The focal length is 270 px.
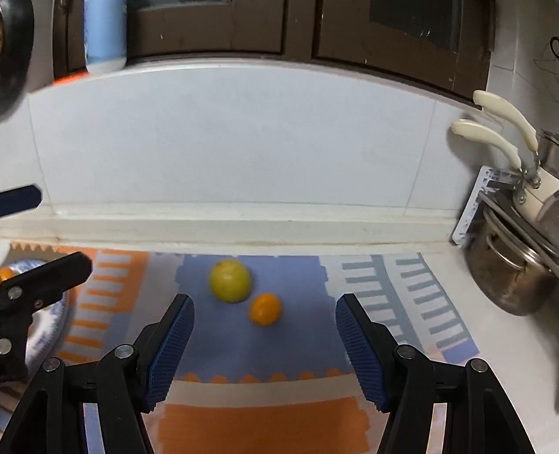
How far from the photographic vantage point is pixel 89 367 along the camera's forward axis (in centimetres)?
6.1

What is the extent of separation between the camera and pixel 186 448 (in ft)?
0.521

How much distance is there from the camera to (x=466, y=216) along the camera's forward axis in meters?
0.397

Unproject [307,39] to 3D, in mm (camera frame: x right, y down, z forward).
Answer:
(43, -260, 309)

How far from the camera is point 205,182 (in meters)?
0.348

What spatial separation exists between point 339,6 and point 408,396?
16.64 inches

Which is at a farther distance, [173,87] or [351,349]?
[173,87]

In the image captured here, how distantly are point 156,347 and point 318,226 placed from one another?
337mm

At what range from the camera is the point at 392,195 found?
398 mm

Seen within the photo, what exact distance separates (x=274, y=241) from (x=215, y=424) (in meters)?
0.265

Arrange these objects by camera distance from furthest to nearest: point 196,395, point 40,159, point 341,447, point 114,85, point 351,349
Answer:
1. point 40,159
2. point 114,85
3. point 196,395
4. point 341,447
5. point 351,349

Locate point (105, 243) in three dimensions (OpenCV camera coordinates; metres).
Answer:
(-0.267, 0.025, 0.352)

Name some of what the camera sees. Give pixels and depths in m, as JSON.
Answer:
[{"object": "white backsplash ledge", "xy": [240, 227], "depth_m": 0.377}, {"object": "yellow-green round fruit", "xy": [231, 280], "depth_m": 0.282}, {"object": "blue-and-white plate", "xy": [58, 308], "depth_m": 0.231}, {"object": "small orange fruit", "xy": [265, 308], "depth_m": 0.272}, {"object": "patterned mat", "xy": [261, 413], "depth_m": 0.199}, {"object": "pump bottle", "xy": [105, 20], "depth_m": 0.204}]

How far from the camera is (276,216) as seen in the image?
382mm

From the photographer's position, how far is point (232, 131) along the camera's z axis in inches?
12.34

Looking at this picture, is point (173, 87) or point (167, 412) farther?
point (173, 87)

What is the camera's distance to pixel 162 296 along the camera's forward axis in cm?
29.6

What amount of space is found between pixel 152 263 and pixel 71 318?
0.450 feet
